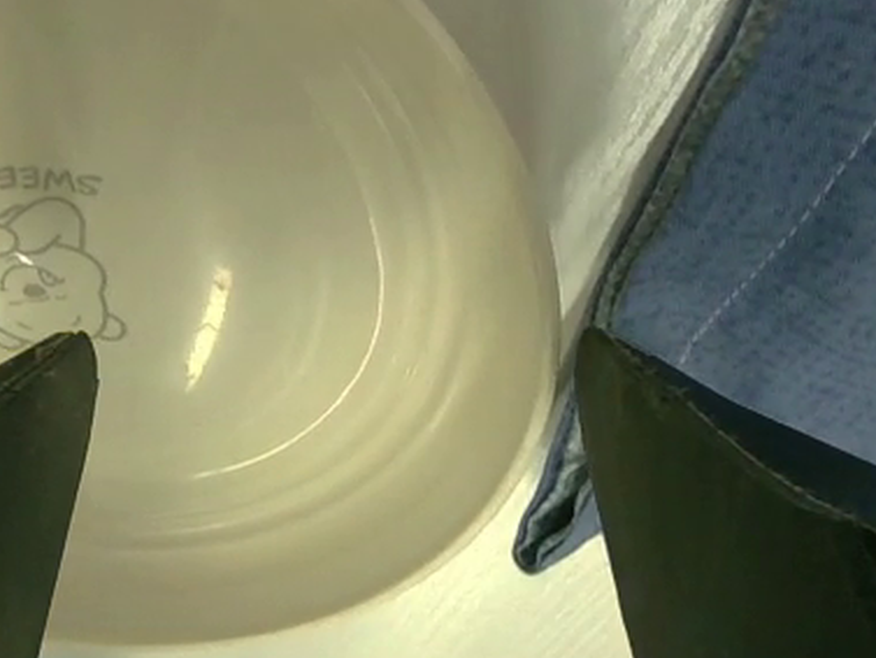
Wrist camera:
Input: After spinning the image a full circle, would the blue cloth seen at (837, 254) lie right or left of centre?
Output: right
Input: If the arm reached for the image centre instead of the blue cloth seen at (837, 254), which way would it need to shift to reach the blue cloth seen at (837, 254), left or right?
Output: right
